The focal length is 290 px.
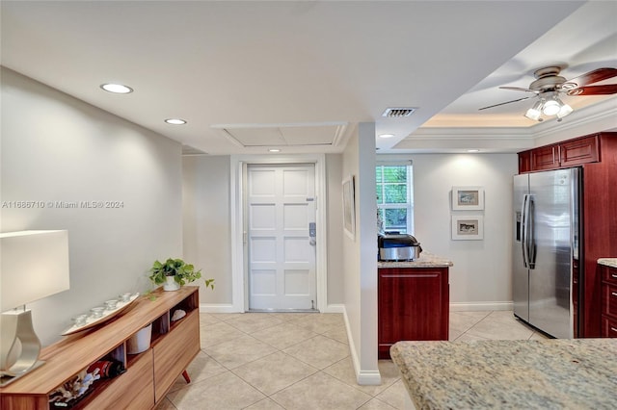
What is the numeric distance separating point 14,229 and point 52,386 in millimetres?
780

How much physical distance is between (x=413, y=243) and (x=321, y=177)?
1.56m

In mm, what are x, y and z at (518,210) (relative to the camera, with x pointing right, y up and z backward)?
(2601, -66, -3590)

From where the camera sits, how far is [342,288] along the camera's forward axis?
3.96 m

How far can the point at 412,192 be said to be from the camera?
4.00 m

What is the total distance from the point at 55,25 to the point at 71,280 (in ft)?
4.60

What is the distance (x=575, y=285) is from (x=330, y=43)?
3357 millimetres

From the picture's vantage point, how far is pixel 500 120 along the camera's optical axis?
358cm

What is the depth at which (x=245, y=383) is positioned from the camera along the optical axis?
2.43 m

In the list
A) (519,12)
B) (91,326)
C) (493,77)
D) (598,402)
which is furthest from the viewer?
(493,77)

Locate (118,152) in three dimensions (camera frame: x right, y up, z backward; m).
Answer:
(-1.44, 0.40, -2.18)

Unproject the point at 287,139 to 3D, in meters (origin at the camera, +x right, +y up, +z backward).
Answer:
(-0.22, 0.69, -3.03)

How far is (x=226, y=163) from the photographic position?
13.1 ft

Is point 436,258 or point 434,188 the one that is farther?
point 434,188

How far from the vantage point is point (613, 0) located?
142 cm

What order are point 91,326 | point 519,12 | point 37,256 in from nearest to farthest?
point 519,12
point 37,256
point 91,326

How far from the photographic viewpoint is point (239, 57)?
1.31 meters

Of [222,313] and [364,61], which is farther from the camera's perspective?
[222,313]

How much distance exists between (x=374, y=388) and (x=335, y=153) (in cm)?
273

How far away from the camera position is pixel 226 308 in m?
4.02

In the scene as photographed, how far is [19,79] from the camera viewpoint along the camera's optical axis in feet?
4.77

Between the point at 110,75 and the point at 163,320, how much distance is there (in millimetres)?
1659

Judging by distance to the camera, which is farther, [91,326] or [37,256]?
[91,326]
